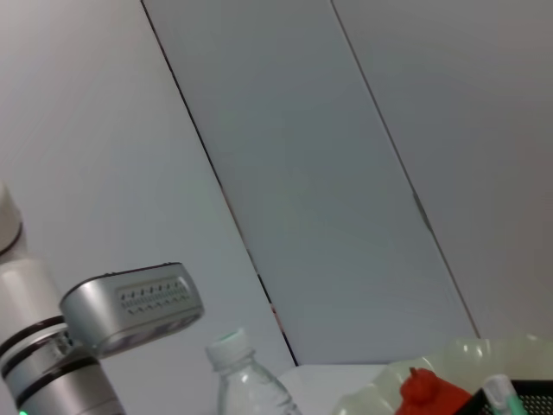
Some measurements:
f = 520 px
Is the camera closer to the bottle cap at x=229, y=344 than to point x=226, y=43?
yes
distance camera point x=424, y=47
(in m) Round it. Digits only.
0.56
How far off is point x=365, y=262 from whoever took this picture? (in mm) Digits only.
730
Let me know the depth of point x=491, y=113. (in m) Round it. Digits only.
0.52
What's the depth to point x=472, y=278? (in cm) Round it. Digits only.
60
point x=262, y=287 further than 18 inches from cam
yes
